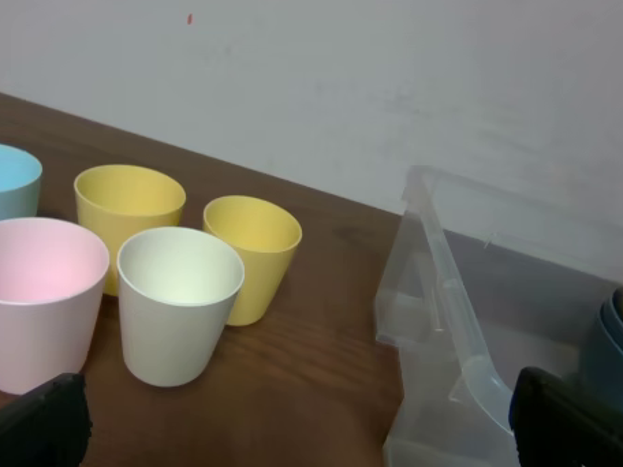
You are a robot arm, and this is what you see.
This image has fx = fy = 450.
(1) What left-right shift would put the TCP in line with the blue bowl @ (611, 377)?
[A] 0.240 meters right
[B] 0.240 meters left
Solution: A
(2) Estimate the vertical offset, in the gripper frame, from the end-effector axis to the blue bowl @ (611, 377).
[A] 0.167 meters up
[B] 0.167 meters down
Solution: B
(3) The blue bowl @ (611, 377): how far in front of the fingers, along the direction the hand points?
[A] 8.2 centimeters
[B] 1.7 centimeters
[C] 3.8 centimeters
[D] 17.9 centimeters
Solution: D
